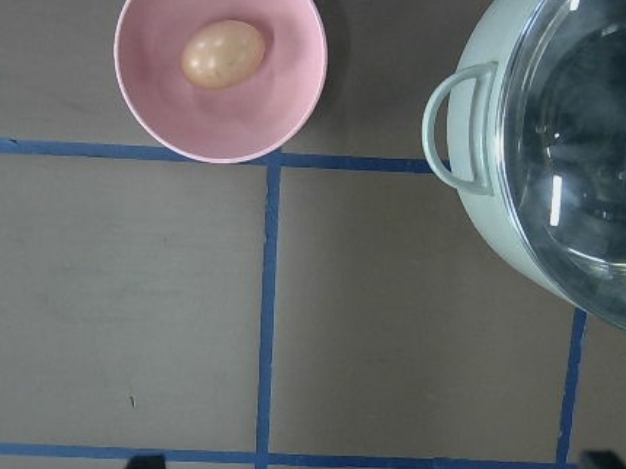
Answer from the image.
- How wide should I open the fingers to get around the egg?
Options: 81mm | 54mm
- 54mm
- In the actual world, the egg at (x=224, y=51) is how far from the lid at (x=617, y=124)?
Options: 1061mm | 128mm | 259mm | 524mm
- 259mm
